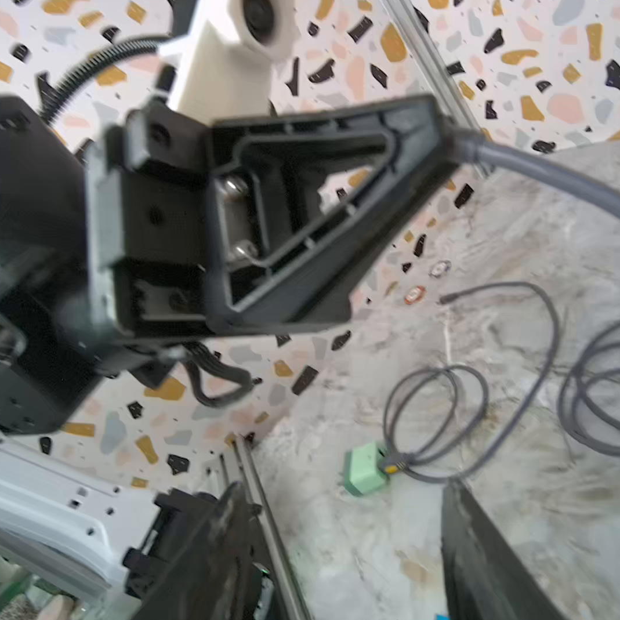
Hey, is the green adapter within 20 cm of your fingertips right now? no
